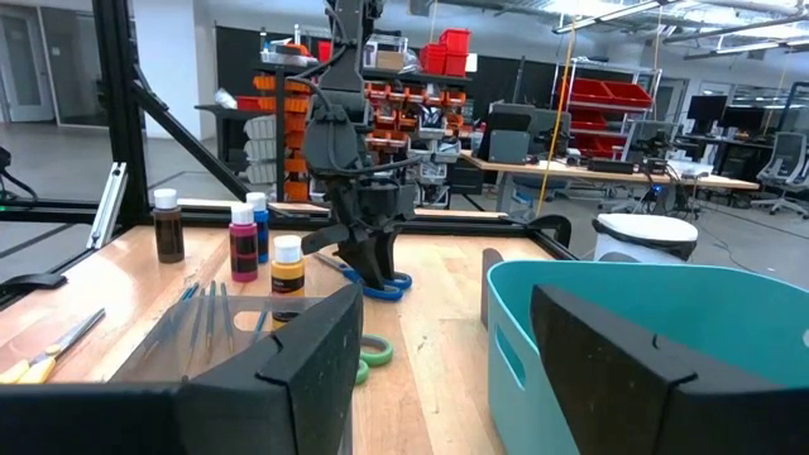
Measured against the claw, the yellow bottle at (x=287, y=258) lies left.
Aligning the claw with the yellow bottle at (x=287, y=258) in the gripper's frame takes 137 millimetres left and 122 millimetres down.
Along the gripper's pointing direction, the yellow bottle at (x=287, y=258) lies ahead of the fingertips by 293 millimetres.
